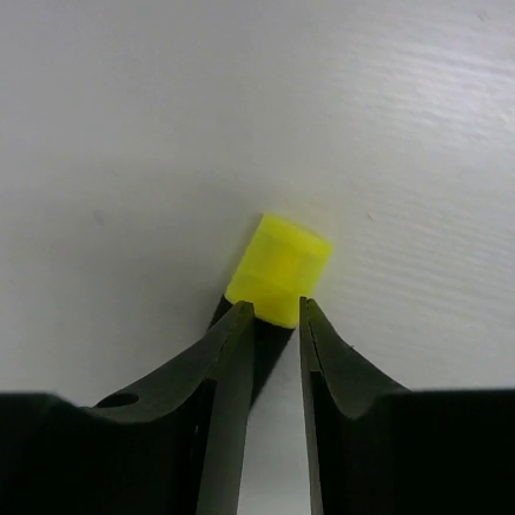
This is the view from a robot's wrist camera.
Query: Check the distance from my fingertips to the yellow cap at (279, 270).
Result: 0.5 inches.
